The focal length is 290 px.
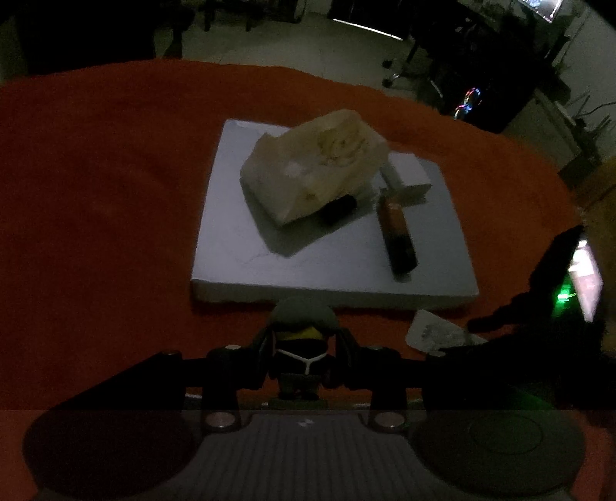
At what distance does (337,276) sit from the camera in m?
0.300

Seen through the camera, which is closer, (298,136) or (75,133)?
(298,136)

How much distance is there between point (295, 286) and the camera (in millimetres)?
284

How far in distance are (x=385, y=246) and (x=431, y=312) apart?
0.107m

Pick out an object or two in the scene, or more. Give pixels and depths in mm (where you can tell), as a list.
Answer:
- white board (335, 266): 304 mm
- remote (435, 333): 325 mm
- brown-and-black tube (397, 235): 316 mm
- pale tissue pack (316, 166): 270 mm
- white box (408, 177): 361 mm
- green light (562, 297)

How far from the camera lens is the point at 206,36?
4.800 feet

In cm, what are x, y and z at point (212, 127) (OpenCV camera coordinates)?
(-14.4, -21.5, 39.3)

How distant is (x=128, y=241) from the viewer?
0.292 m

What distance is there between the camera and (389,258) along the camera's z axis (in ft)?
1.064

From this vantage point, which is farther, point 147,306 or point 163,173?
point 163,173

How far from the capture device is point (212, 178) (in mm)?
314

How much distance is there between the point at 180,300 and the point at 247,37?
2.077 m

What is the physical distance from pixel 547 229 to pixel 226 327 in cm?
72.2

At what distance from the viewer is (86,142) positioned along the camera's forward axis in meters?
0.332

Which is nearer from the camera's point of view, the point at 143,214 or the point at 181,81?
the point at 143,214

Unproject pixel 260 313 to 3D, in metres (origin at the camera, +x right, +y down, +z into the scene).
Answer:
(-0.047, 0.049, 0.296)

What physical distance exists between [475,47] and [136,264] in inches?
66.68

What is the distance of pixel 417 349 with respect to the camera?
316mm
